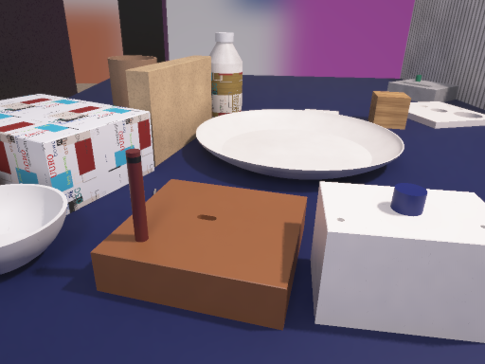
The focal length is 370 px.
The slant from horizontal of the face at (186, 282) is 90°.
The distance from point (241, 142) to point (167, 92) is 133 mm.
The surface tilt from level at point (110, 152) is 90°.
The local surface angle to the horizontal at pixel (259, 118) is 36°.
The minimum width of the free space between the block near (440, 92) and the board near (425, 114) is 20 mm.
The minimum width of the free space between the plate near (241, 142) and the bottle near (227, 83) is 17 mm.
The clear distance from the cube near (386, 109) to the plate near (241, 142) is 68 mm.
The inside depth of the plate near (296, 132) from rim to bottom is 25 mm.
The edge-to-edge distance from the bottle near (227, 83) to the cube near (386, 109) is 227 mm.
